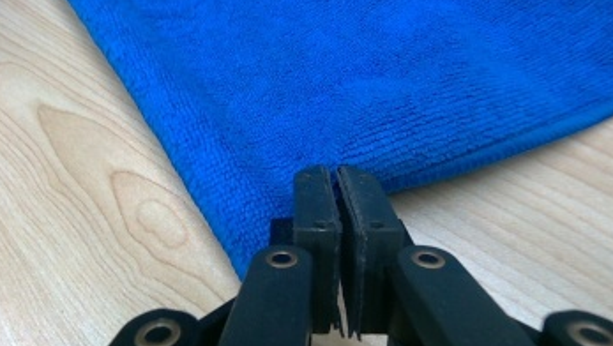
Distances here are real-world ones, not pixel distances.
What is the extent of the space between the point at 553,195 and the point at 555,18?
0.083 meters

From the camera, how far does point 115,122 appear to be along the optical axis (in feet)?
0.542

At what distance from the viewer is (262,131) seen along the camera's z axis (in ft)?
0.453

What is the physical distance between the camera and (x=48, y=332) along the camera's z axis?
129mm

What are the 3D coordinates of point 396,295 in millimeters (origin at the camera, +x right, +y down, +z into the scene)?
(16, 22, 69)

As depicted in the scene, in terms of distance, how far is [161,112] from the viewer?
0.145m

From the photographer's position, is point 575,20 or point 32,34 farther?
point 32,34

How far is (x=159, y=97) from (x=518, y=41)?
0.150m

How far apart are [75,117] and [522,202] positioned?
18.5 centimetres

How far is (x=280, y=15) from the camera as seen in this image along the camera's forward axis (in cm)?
17.5

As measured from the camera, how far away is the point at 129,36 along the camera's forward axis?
6.65 inches

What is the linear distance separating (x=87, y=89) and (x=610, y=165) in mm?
216

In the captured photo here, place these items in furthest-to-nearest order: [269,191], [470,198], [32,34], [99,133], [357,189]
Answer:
1. [32,34]
2. [99,133]
3. [470,198]
4. [269,191]
5. [357,189]

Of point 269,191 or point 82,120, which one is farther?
point 82,120

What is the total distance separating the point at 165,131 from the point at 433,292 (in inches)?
4.41

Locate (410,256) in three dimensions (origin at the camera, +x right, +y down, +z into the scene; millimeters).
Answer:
(19, 15, 70)

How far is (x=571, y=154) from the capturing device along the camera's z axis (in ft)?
0.464

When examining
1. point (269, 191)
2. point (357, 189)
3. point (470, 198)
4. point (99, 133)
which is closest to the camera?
point (357, 189)

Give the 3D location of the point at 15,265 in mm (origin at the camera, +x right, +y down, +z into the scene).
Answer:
(-110, 35, 141)

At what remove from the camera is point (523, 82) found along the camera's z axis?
0.465 ft

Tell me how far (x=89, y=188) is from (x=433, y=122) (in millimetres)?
133

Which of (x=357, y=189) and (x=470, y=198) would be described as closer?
(x=357, y=189)

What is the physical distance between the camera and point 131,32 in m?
0.170
